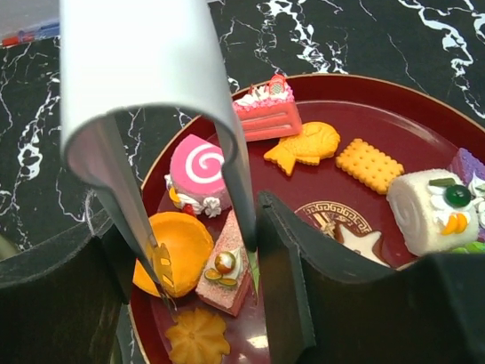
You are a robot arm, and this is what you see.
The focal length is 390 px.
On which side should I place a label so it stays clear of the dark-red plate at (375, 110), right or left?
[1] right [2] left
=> 2
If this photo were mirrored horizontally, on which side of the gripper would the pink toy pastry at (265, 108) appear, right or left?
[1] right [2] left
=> 2
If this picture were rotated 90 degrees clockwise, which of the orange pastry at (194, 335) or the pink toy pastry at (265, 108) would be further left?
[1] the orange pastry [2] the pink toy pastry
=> 1
